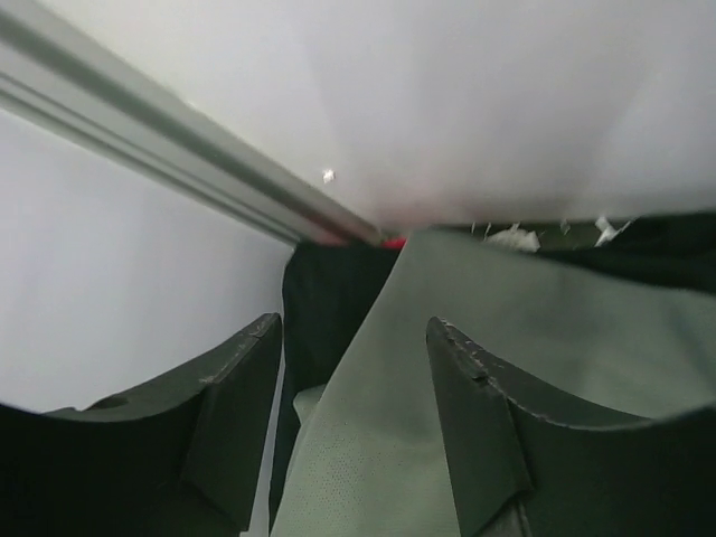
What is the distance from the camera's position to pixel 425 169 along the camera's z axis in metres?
0.218

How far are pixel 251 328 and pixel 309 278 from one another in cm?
12.1

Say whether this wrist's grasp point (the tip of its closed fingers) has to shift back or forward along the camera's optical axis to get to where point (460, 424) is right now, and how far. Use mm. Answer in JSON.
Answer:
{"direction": "back", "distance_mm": 42}

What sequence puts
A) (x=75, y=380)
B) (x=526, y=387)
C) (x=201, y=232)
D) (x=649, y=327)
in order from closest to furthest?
(x=526, y=387) → (x=649, y=327) → (x=75, y=380) → (x=201, y=232)

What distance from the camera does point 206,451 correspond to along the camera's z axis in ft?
0.260

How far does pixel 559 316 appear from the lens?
170 mm

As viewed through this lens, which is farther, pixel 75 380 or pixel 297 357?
pixel 297 357

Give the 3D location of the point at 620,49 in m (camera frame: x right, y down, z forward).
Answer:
(0.076, -0.065, 0.126)

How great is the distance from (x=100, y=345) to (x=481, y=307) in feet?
0.542

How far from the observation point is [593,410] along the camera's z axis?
75 millimetres

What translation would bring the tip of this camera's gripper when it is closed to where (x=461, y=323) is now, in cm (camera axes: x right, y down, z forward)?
(4.5, 0.2, 3.4)

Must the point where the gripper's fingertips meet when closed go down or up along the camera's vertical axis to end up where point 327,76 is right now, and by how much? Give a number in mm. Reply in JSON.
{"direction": "up", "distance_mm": 91}

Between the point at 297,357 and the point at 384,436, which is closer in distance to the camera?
the point at 384,436

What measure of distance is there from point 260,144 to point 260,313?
10.1cm

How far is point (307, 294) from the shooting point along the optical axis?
0.246 meters

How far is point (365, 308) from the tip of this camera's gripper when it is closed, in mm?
78

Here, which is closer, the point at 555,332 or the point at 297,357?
the point at 555,332

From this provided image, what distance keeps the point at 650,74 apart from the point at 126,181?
205 mm

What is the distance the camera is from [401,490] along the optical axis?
0.514 ft

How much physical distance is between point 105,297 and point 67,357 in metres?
0.028

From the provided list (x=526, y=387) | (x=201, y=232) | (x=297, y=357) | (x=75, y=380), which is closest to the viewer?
(x=526, y=387)

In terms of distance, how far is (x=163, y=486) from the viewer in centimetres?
6.3

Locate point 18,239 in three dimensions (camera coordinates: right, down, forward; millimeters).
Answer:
(-128, -12, 162)

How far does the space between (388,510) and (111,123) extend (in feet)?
0.600

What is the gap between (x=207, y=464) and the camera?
0.261 ft

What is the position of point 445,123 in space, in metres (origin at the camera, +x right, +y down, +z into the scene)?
(0.035, -0.061, 0.177)

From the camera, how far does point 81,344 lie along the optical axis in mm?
181
